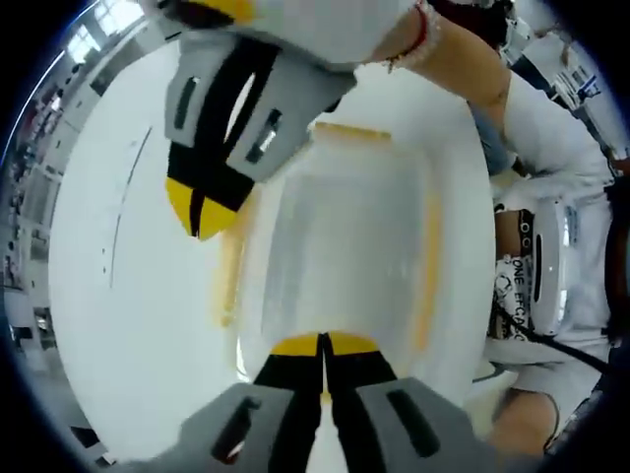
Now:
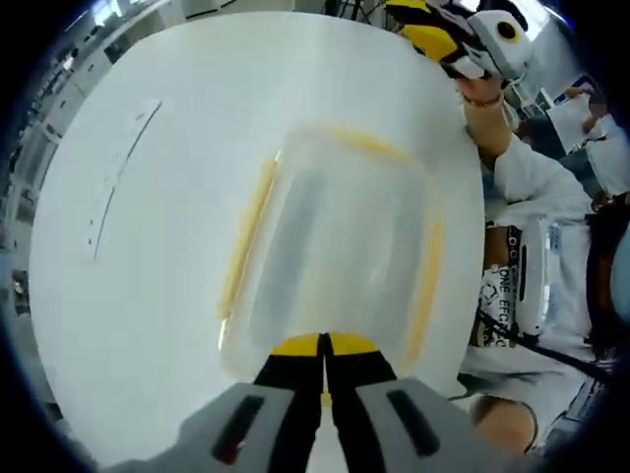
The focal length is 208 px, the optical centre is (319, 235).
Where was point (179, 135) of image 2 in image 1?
hidden
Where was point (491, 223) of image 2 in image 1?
[501, 206]
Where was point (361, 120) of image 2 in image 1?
[351, 112]
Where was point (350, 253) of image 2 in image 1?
[348, 253]
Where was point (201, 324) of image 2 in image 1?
[210, 332]
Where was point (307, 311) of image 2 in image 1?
[309, 314]
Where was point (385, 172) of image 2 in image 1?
[379, 165]
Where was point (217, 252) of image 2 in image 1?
[218, 263]
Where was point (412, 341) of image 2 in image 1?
[420, 337]
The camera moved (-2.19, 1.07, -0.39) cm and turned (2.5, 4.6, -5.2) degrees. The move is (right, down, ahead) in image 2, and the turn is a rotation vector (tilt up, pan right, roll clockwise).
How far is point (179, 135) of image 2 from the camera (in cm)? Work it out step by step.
In image 1: hidden, so can't triangulate
Estimated depth ≈ 22.2 cm
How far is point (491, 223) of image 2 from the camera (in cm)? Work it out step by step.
In image 1: (501, 206)
Lens distortion: too large to triangulate
Estimated depth ≈ 26.5 cm
